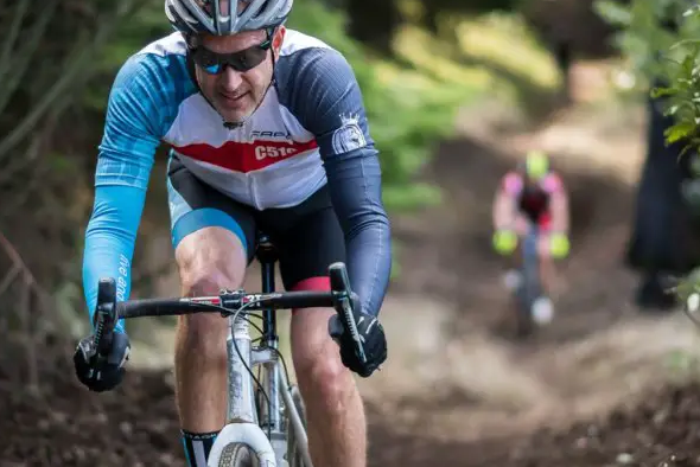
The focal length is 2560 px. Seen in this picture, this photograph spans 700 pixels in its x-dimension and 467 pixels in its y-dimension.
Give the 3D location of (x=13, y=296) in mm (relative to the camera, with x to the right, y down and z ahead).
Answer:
(-2191, 413, 16650)

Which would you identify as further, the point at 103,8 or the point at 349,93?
the point at 103,8

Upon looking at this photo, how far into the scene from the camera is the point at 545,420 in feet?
73.1

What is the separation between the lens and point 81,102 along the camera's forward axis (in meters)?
17.7

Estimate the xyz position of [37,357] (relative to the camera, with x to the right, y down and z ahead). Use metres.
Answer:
(-2.09, 0.83, 17.12)

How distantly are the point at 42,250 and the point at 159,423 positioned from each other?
1706 mm

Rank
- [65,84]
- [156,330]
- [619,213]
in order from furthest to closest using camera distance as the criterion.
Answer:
1. [619,213]
2. [156,330]
3. [65,84]

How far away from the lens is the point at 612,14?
21779 mm

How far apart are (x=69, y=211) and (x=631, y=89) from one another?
11033 millimetres

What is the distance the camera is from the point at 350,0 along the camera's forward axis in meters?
46.1

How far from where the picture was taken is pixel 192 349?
924 centimetres

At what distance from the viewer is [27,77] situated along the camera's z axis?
1712 centimetres

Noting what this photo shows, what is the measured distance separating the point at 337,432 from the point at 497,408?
16248 millimetres

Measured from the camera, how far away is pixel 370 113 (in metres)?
22.0

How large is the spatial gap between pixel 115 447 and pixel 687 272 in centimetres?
1938

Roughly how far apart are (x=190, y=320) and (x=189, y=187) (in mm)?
967

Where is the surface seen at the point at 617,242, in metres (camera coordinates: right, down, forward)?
(5.40, 0.18, 51.74)

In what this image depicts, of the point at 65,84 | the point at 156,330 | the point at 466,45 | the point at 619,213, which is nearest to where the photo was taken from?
the point at 65,84

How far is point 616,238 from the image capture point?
172ft

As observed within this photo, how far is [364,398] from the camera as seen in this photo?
24841mm

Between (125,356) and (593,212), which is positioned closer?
(125,356)

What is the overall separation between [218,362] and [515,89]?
6201 centimetres

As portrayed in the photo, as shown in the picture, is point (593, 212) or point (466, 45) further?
point (466, 45)
